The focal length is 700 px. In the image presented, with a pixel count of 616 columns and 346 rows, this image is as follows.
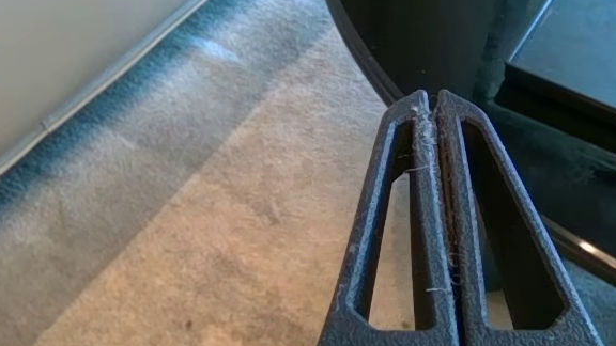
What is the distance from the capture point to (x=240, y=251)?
3.133 ft

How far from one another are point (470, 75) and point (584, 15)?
125 mm

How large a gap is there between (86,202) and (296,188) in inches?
11.57

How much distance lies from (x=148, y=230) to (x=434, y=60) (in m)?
0.57

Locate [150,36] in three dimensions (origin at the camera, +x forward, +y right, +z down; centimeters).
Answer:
(104.7, -22.8, -19.9)

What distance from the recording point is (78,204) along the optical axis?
3.315 feet

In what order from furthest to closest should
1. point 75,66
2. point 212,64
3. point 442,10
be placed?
point 212,64, point 75,66, point 442,10

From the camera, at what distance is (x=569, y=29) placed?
54.8 cm

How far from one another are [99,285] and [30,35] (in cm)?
32.2

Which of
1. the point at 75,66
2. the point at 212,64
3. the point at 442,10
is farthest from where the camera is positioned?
the point at 212,64

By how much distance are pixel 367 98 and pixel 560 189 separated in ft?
2.30

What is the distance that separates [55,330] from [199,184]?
0.893 feet

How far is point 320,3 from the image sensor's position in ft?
4.26

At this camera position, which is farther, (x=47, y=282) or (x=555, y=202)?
(x=47, y=282)

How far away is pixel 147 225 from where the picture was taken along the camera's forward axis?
38.88 inches

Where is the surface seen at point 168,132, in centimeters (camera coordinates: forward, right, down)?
(110.0, -21.1, -6.1)

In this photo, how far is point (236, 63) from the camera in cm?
119.8

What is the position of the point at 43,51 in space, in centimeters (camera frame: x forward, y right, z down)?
(85.5, -31.0, -14.3)

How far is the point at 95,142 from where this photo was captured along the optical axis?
1.09 meters

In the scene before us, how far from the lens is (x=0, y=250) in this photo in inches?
37.94

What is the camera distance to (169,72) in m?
1.19

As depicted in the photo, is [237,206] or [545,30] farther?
[237,206]

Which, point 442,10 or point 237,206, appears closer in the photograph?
point 442,10
